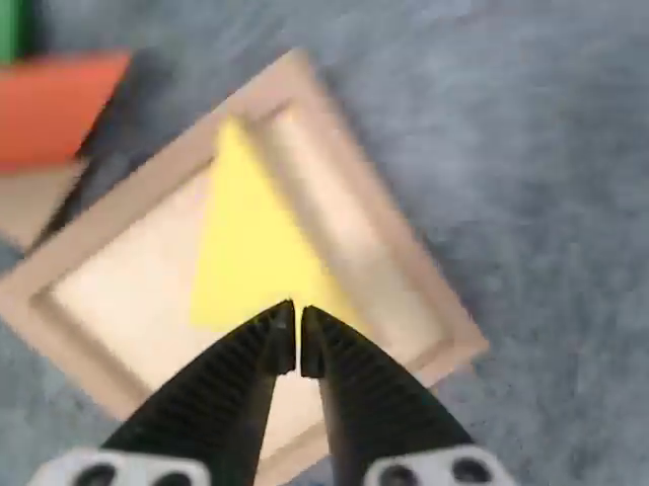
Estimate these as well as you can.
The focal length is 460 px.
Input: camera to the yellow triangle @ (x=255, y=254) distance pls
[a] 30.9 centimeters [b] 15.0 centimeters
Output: b
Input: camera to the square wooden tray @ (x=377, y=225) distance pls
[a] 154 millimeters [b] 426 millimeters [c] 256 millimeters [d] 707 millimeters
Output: a
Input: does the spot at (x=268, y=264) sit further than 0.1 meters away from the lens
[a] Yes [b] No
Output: a
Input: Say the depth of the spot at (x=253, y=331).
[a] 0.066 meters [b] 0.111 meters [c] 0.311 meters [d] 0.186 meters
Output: b
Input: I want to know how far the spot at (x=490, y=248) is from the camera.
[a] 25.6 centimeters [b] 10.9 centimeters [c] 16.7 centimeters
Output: c
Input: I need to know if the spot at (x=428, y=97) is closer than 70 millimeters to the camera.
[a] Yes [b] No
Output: b
